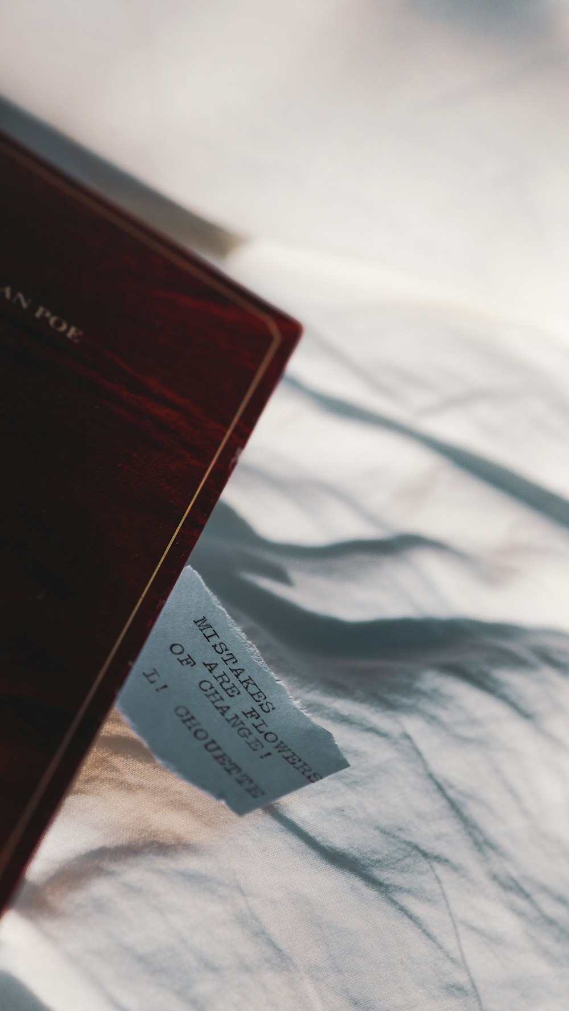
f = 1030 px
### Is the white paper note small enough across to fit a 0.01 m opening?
No

